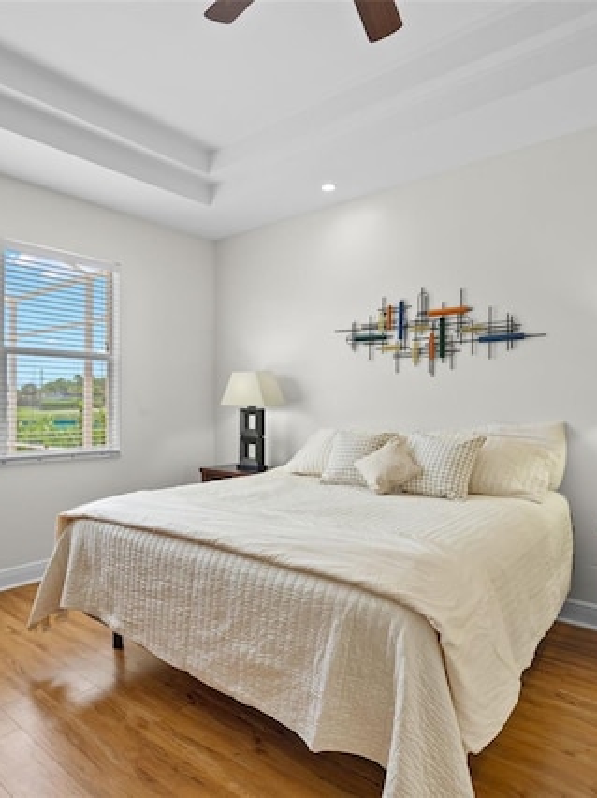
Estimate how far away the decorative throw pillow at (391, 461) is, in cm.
284.2
